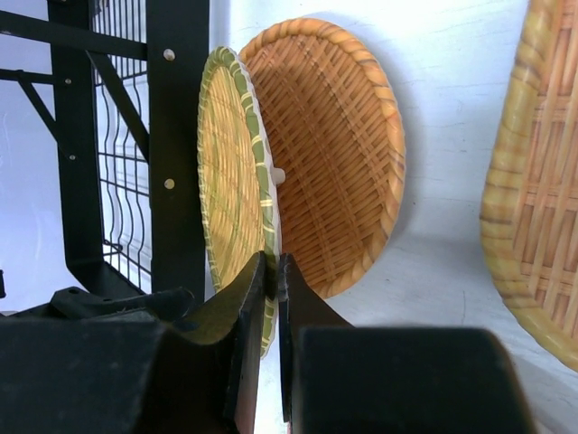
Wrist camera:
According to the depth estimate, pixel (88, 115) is 46.9 cm from the camera.
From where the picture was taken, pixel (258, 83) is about 23.4 cm away.
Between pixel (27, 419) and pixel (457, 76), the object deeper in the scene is pixel (457, 76).
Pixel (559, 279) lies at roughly 13.3 cm from the camera.
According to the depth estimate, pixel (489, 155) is 16.3 cm from the camera.
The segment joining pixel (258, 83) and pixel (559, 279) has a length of 19.5 cm.
